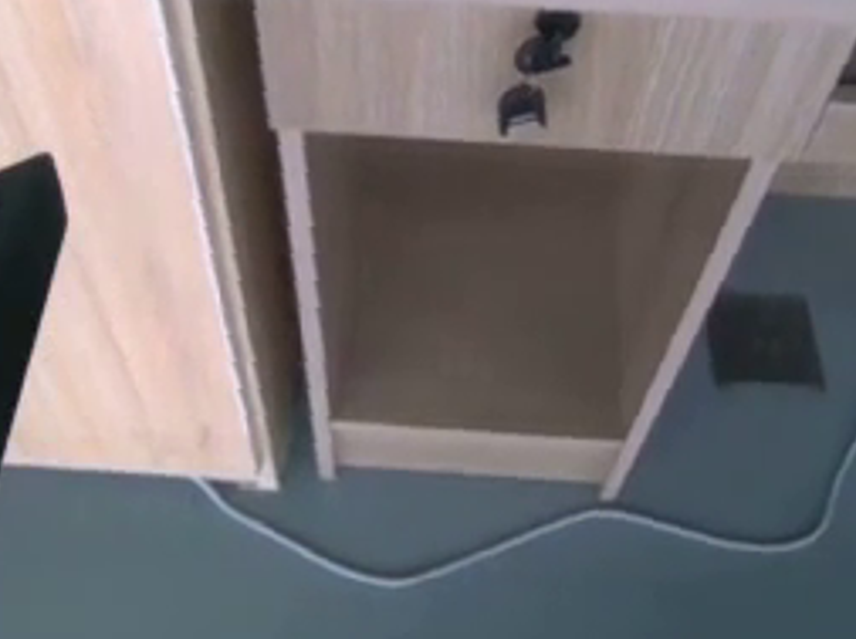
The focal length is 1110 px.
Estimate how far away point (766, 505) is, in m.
1.069
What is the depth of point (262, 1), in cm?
53.3
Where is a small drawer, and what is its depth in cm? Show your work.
Position in the image: (702, 89)
Opposite edges: (265, 60), (822, 94)
Span in the image = √((822 - 265)² + (94 - 60)²) = 558 px
Actual span ≈ 28.4 cm
Distance from the camera = focal length × actual span / span in the image = 1110 × 28.4 / 558 = 56.5 cm
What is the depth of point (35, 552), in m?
1.038
